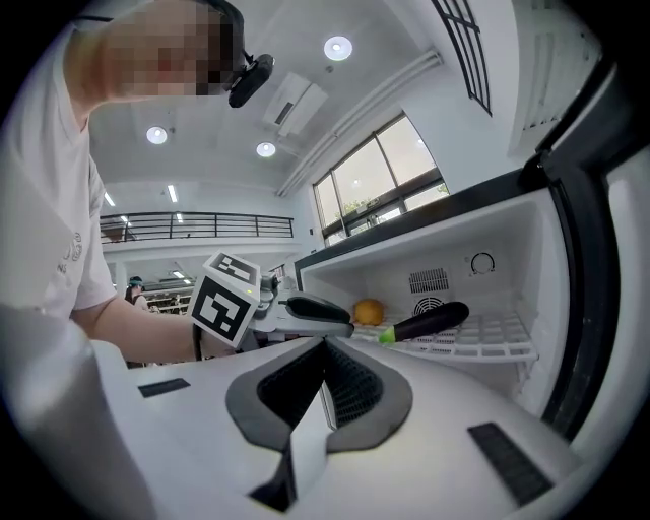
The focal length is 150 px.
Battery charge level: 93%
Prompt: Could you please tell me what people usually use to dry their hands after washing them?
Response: A towel

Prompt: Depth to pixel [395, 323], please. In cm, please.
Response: Approximately 32.4 centimetres.

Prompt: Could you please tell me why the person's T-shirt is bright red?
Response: The T-shirt is actually white rather than red.

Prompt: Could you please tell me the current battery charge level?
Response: The battery charge level is 93%.

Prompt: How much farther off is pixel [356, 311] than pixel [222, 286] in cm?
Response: Approximately 22.8 centimetres.

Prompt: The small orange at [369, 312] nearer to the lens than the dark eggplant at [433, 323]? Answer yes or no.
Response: No.

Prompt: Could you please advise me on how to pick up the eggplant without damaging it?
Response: Please grip it gently around the middle with light, even pressure so its skin doesn't bruise.

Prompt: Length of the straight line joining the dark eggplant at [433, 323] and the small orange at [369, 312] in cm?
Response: Approximately 14.4 centimetres.

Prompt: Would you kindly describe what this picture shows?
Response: A person in a white T-shirt stands beside an open white fridge-like compartment holding an eggplant and a round orange fruit, with gripper jaws in the foreground and a cube with black-and-white markers nearby.

